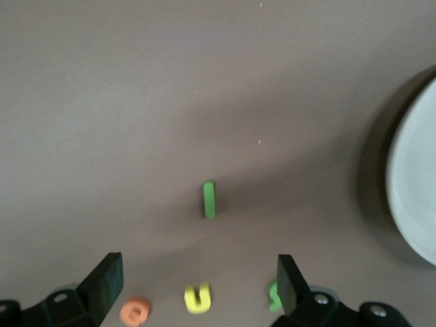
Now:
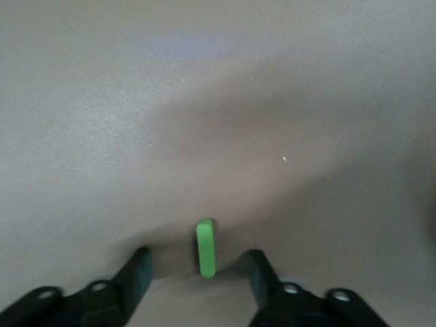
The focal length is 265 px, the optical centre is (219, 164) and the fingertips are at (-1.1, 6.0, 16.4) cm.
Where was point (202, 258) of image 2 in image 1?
[207, 206]
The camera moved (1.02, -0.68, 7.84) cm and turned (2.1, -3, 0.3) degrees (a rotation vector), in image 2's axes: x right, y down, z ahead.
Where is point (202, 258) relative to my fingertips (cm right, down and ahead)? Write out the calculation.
Same point in image 1: (207, 206)
Lens distortion: small
Without the rotation = (207, 206) rotated by (-2.1, 3, -0.3) degrees = (221, 216)
Parallax in y = 216 − 258 = -42 px
Pixels from centre = 216 − 164 = 52 px
Depth = (focal length × move down − pixels from centre × move ahead) / parallax = (265 × (-0.68) − 52 × 7.84) / (-42) = (-180.2 − 407.68) / (-42) = -587.88 / (-42) = 14.0 cm
Right of the camera = (x − centre x) × depth / focal length = (202 − 219) × 14.0 / 265 = -0.9 cm
Down from the camera = (y − centre y) × depth / focal length = (258 − 164) × 14.0 / 265 = 5.0 cm
Offset = (right, down, depth) − fingertips = (-0.9, 5.0, 14.0) − (-1.1, 6.0, 16.4) = (0.2, -1.0, -2.4) cm
Between the fingers? maybe
